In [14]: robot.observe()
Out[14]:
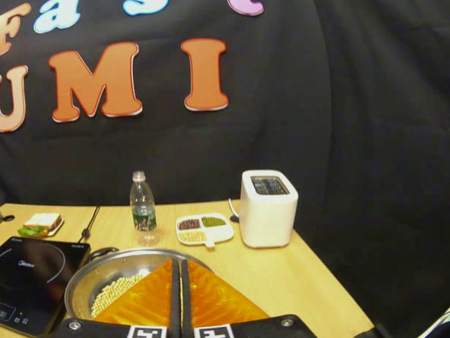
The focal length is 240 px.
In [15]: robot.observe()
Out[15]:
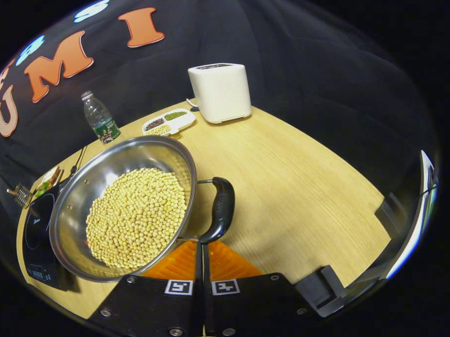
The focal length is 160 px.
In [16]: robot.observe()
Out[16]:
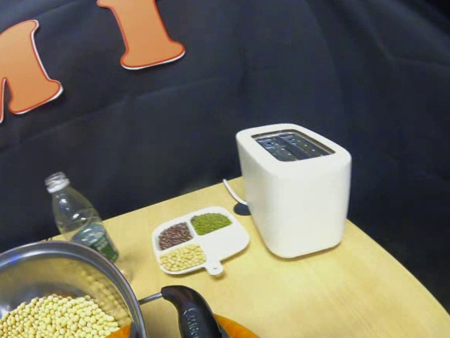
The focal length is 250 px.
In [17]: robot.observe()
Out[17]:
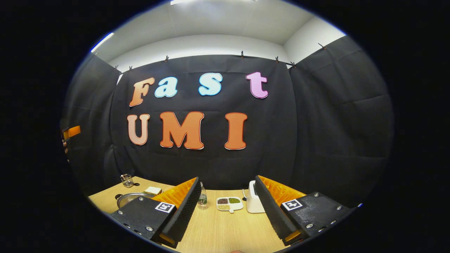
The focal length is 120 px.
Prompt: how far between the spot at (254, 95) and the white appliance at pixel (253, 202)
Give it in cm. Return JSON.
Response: {"result_cm": 75.5}

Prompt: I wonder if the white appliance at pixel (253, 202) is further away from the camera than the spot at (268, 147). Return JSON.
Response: {"result": false}

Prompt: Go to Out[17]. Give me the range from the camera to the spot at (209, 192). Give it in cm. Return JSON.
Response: {"result_cm": 72.8}

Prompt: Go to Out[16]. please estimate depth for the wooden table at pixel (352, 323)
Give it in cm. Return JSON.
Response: {"result_cm": 20.9}

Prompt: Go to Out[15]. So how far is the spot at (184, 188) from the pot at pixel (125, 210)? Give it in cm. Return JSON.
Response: {"result_cm": 10.7}

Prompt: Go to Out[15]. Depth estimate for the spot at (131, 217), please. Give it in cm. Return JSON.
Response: {"result_cm": 20.0}

